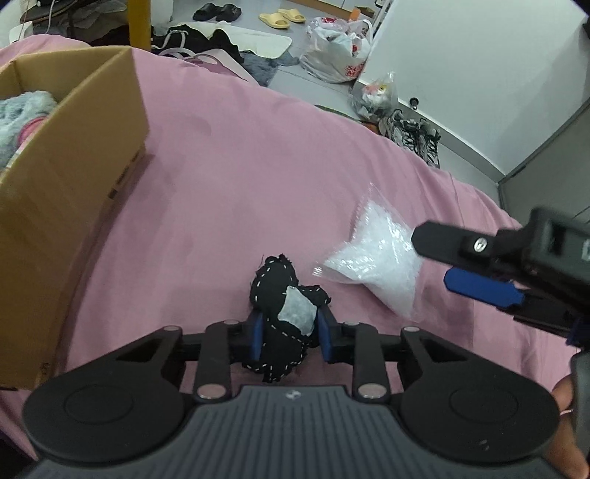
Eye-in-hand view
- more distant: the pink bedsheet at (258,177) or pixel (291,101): pixel (291,101)
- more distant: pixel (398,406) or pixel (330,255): pixel (330,255)
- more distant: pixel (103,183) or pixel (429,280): pixel (429,280)
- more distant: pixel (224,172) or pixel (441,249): pixel (224,172)
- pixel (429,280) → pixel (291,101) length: 8in
